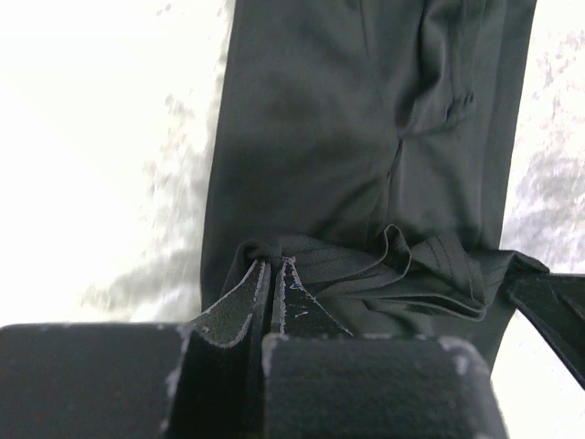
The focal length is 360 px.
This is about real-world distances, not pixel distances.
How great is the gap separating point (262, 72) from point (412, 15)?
10.2 centimetres

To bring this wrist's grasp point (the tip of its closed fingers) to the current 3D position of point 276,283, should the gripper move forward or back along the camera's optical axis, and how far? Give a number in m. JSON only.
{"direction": "back", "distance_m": 0.037}

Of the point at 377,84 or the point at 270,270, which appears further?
the point at 377,84

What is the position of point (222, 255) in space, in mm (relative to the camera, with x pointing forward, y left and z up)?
(182, 35, -17)

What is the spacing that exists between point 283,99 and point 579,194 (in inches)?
11.63

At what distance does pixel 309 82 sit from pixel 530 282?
174 mm

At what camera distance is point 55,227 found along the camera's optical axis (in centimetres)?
15.3

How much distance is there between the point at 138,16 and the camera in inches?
6.08

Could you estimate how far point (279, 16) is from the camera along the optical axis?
0.585 feet

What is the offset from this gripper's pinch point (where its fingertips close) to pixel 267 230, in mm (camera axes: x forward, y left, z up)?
(40, 7, 13)

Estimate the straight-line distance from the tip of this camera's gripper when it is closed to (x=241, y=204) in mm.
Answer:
47

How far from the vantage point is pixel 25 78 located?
0.463 feet

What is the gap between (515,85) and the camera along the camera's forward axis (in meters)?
0.261

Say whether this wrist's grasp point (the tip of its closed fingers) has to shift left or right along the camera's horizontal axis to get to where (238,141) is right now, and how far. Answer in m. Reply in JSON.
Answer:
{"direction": "left", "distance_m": 0.020}

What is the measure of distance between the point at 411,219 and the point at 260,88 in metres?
0.125

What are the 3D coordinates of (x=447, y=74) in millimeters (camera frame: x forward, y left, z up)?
(223, -98, 93)

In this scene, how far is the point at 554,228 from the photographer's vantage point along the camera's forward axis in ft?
1.011

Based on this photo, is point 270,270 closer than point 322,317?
No

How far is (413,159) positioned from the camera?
226mm

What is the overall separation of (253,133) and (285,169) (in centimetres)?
2.5

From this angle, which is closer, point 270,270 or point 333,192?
point 270,270

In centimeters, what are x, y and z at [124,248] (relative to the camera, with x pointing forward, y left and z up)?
(16.6, 7.7, -1.2)

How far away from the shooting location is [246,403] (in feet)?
0.202

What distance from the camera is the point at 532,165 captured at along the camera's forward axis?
283 millimetres

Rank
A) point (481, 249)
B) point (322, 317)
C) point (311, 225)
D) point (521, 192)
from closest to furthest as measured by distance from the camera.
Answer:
point (322, 317) → point (311, 225) → point (481, 249) → point (521, 192)

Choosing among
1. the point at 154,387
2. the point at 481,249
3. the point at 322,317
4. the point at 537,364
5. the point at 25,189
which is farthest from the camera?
the point at 537,364

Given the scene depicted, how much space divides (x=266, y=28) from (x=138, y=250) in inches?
4.92
